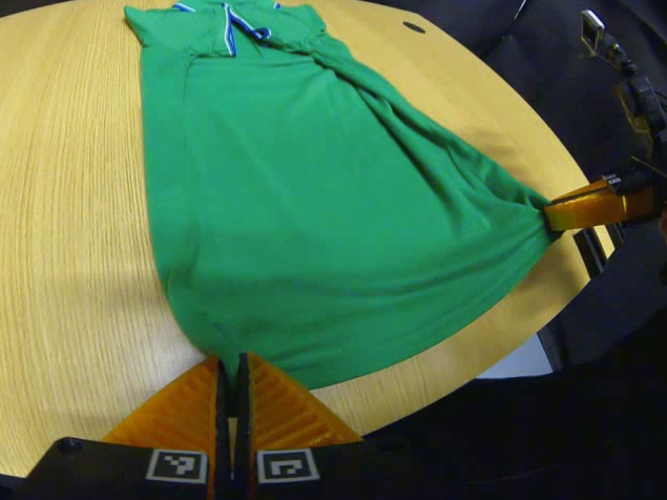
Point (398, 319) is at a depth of 20.8 centimetres.
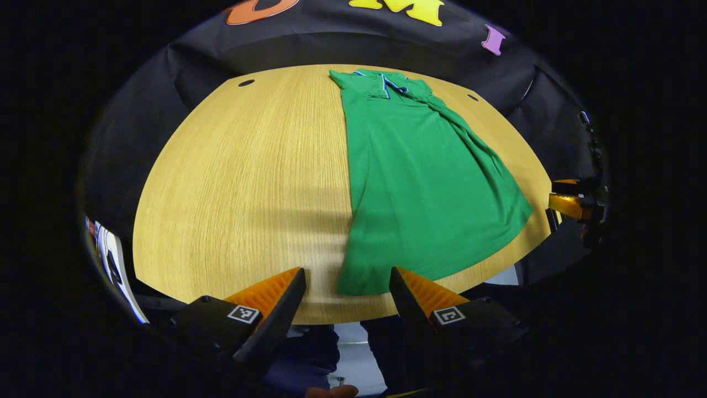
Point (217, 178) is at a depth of 17.9 centimetres.
